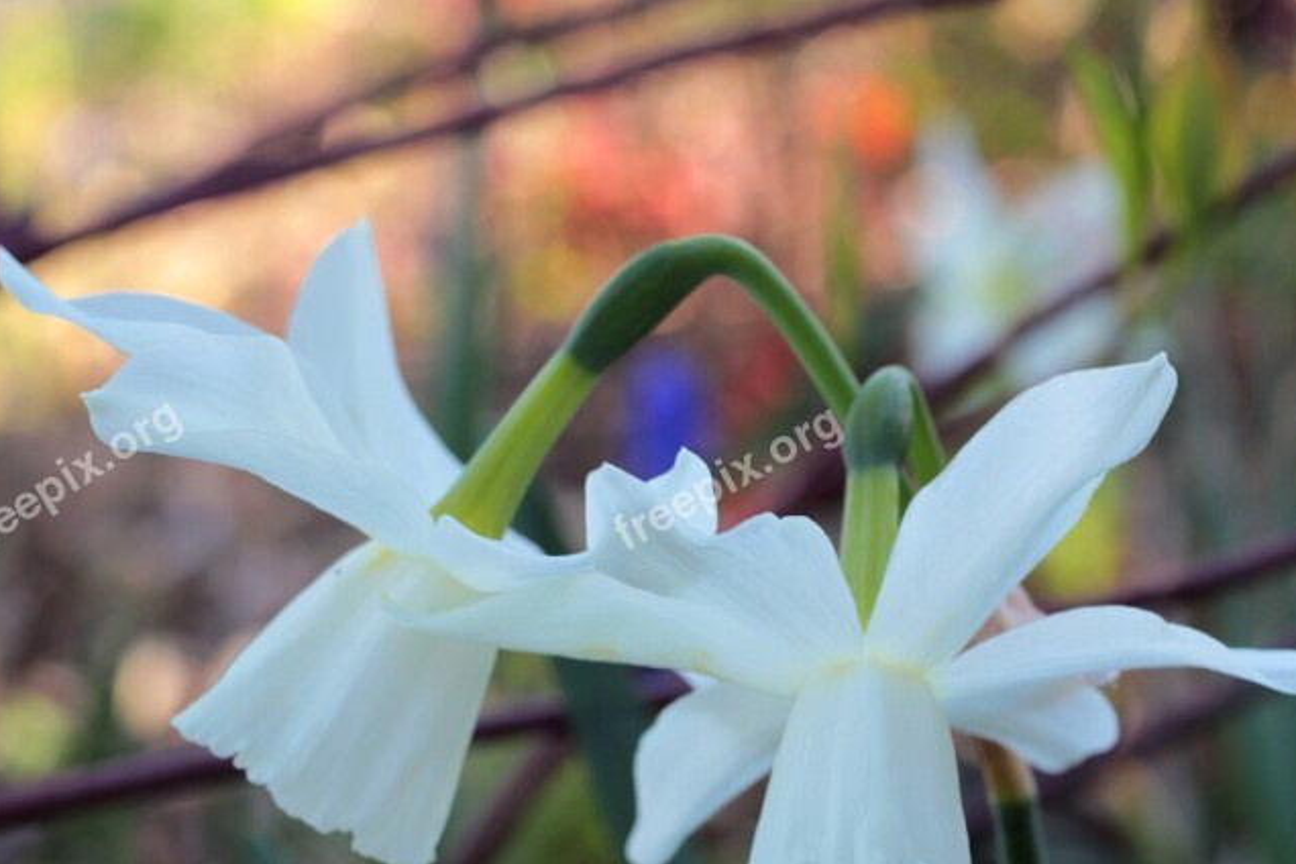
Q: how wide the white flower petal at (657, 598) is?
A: 14 mm
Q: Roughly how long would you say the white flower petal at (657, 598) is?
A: 29 mm
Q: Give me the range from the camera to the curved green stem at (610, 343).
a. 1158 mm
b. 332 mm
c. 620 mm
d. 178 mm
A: d
